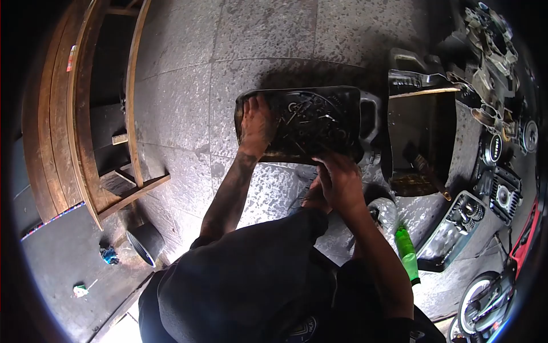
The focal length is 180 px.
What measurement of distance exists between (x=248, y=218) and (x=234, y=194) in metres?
0.286

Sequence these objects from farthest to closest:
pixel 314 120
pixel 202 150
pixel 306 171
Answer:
1. pixel 202 150
2. pixel 306 171
3. pixel 314 120

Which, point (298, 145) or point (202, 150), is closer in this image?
point (298, 145)

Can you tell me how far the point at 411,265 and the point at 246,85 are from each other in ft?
2.224

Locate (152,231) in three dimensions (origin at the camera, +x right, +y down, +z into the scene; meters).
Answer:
(-0.856, 0.399, 0.876)

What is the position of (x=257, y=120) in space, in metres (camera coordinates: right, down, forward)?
(-0.050, -0.102, 0.345)

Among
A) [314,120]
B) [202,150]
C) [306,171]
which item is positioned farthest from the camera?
[202,150]

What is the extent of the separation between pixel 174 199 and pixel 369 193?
2.520 ft

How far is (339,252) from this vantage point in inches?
21.89

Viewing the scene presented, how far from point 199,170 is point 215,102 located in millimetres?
248

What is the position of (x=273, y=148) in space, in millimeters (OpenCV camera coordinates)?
(-24, -59, 472)

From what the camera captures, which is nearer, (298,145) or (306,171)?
(298,145)

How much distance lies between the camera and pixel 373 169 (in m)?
0.429

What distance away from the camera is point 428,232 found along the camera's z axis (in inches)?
17.10

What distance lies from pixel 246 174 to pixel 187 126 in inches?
13.91

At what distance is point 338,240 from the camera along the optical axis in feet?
1.768

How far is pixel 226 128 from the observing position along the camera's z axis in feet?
1.626

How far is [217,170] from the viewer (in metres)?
0.558

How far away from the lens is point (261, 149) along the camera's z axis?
344mm

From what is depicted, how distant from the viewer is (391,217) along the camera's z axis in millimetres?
442

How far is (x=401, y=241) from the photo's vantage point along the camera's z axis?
0.401m

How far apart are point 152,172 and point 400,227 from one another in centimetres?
104.6
